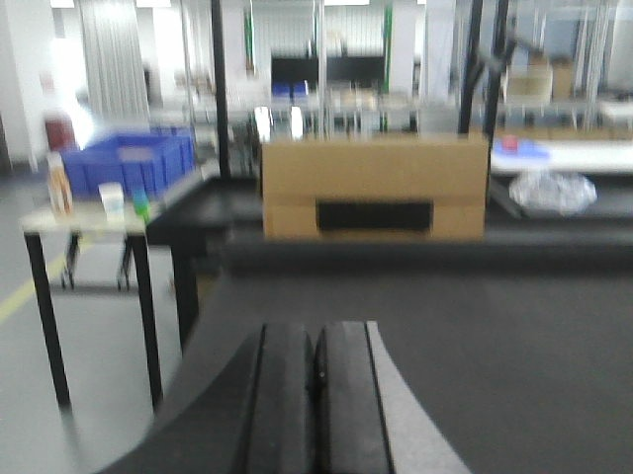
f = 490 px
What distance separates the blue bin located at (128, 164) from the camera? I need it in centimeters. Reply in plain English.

As far as I can tell, the blue bin located at (128, 164) is 153.6 cm from the camera.

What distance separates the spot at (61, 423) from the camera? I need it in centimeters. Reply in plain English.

As far as I can tell, the spot at (61, 423) is 161.4 cm from the camera.

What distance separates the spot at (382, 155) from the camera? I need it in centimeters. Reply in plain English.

As far as I can tell, the spot at (382, 155) is 98.1 cm from the camera.

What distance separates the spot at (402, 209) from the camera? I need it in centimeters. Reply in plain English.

As far as I can tell, the spot at (402, 209) is 101.0 cm from the camera.

